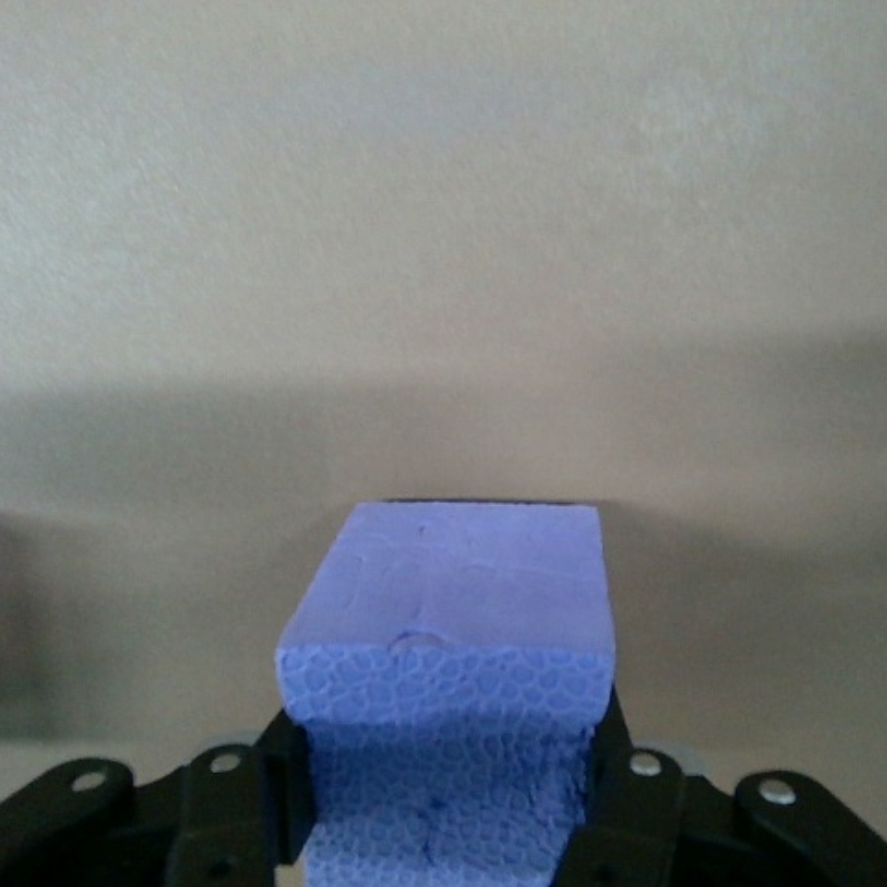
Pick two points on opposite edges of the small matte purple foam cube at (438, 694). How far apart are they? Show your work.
Physical size ≈ 5.7 cm
Edge pixels: (283, 694), (608, 694)
Size in the image = 608 - 283 = 325 px
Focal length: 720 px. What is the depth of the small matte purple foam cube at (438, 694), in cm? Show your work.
Distance from the camera = focal length * physical size / size in the image = 720 * 5.7 / 325 = 12.6 cm
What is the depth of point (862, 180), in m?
0.165
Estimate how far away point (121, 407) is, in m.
0.175
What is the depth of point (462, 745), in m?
0.128
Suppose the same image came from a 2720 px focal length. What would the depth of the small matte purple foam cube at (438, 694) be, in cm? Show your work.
Distance from the camera = focal length * physical size / size in the image = 2720 * 5.7 / 325 = 47.7 cm
